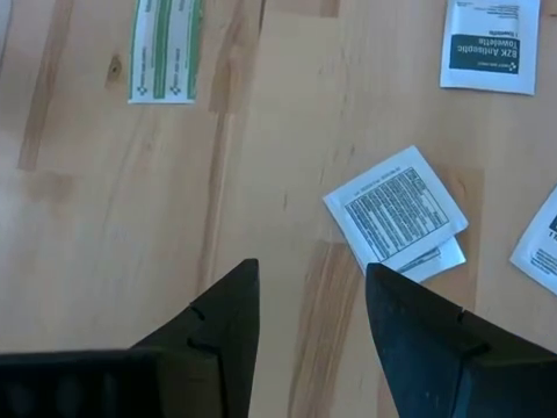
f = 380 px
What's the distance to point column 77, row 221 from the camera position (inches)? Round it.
Looks like 8 inches.

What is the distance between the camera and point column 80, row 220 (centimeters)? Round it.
Approximately 21 centimeters.

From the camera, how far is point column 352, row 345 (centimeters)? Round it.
19 centimeters or so.

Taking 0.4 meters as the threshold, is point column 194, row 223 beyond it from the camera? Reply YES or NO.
NO

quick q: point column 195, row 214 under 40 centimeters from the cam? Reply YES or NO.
YES

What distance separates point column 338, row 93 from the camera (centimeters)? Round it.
Close to 21 centimeters.

